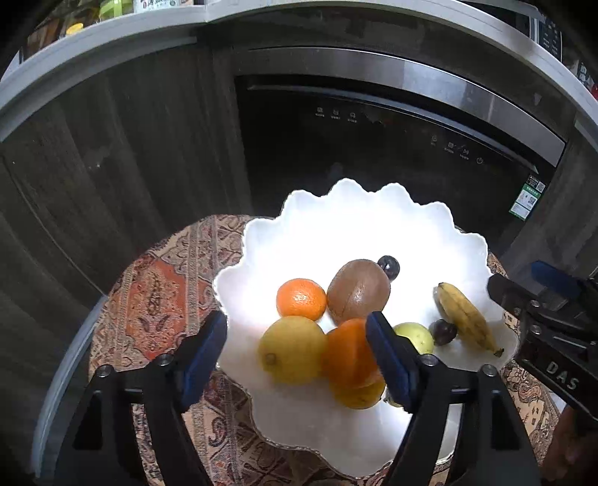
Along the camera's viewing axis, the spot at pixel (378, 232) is 0.261 m out.
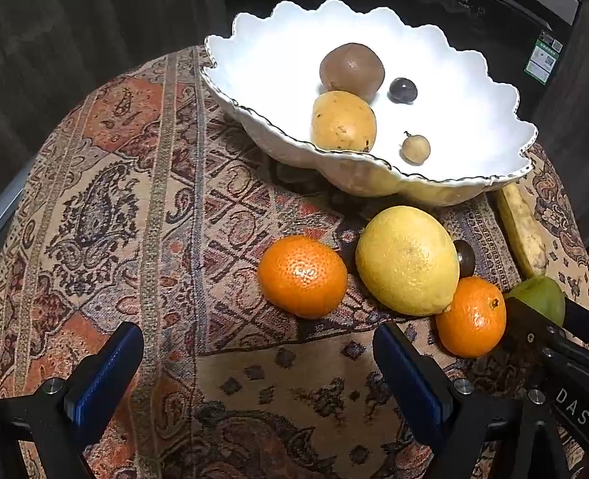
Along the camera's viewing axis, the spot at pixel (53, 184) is 0.200 m out.
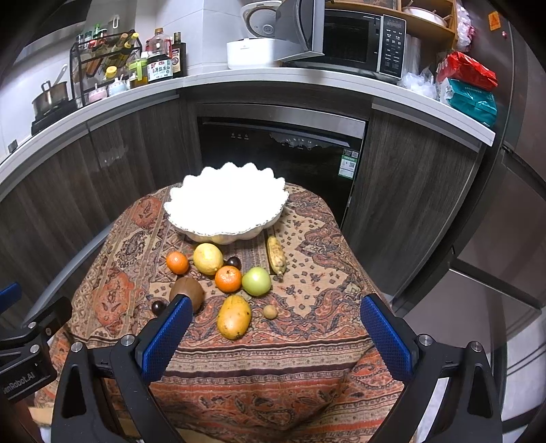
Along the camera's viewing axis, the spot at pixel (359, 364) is 0.236 m out.
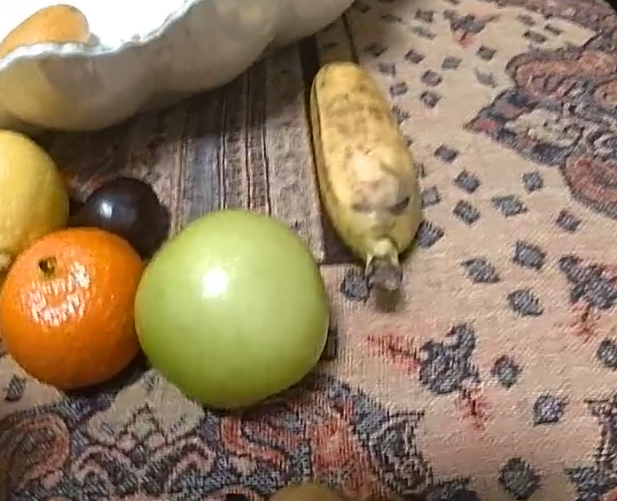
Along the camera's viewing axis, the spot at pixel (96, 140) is 0.228 m out.
